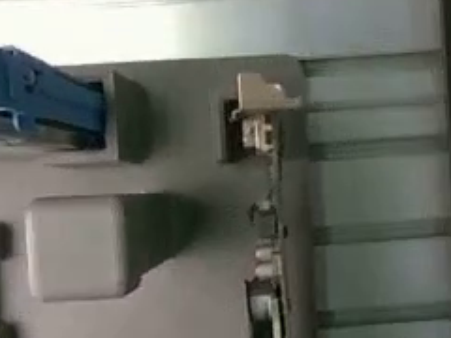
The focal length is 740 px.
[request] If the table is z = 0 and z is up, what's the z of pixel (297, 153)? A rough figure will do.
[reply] 0 centimetres
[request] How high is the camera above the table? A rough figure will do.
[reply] 35 centimetres
